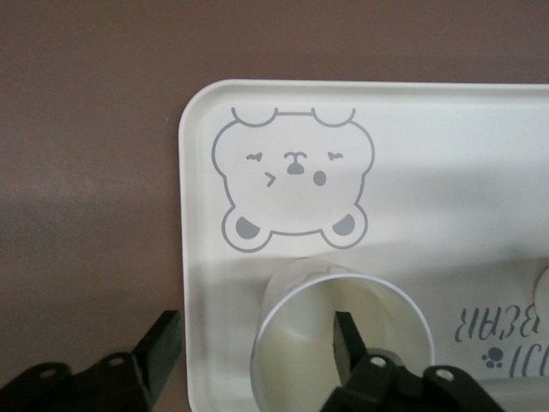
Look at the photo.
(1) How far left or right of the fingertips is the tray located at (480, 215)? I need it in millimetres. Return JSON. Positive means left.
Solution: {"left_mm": -149}
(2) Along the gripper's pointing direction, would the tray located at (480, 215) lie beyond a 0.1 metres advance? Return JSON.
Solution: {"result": false}
